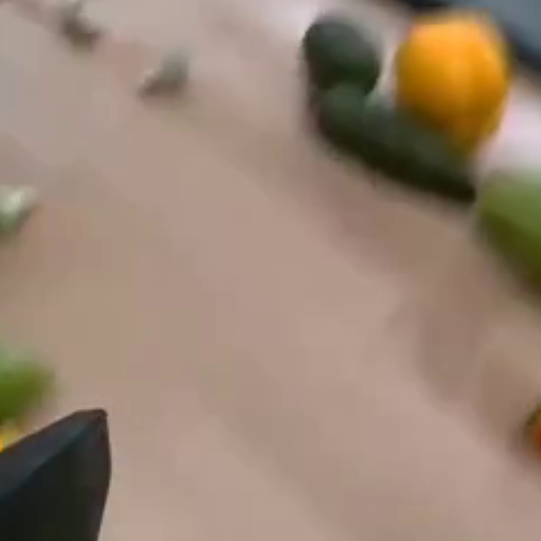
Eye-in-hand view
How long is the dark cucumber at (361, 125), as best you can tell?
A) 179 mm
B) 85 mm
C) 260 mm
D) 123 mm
D

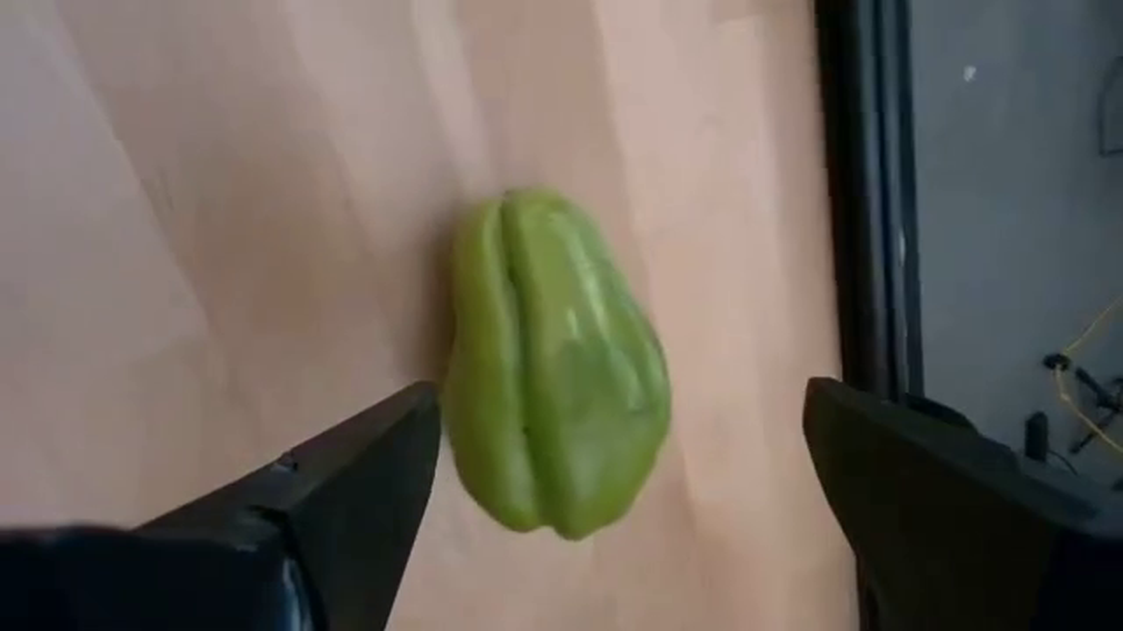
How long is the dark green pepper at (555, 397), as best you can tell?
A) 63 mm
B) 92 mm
B

